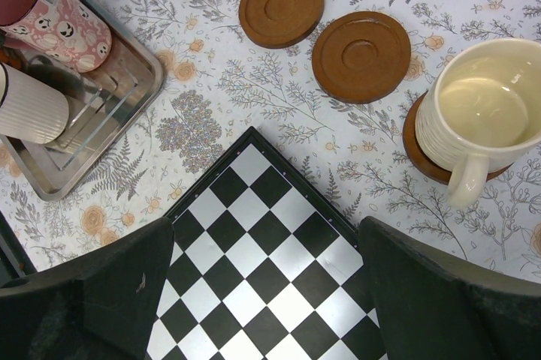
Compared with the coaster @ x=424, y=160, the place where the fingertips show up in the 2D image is lower.
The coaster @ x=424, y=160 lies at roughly 33 centimetres from the camera.
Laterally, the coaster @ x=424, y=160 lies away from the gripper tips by 16 centimetres right.
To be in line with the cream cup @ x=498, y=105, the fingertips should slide 22 centimetres right.
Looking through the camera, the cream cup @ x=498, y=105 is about 31 centimetres away.
